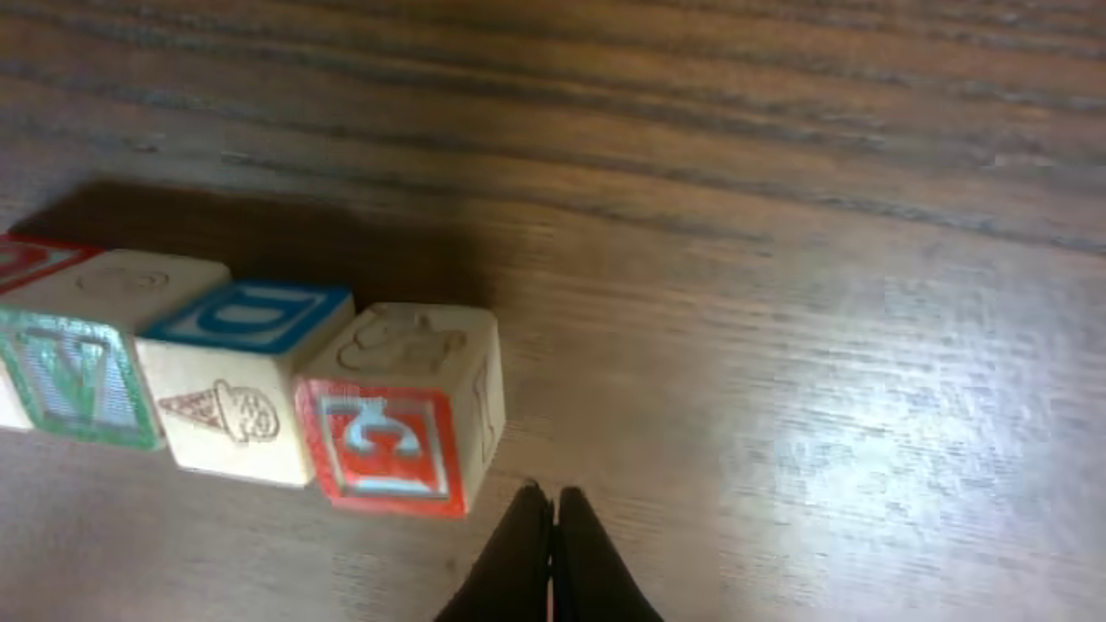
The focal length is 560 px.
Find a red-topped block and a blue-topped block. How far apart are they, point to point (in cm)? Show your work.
Red-topped block: pixel (31, 260), depth ≈ 11.8 cm
Blue-topped block: pixel (244, 353), depth ≈ 9.5 cm
Offset across the image ≈ 6.1 cm
Depth offset = 11.8 - 9.5 = 2.3 cm
Distance = sqrt(offset across the image^2 + depth offset^2) = sqrt(6.1^2 + 2.3^2) = 6.5 cm
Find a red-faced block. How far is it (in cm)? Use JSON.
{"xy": [394, 439], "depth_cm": 9.2}
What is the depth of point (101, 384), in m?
0.10
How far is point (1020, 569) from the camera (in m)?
0.12
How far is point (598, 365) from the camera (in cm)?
12.0
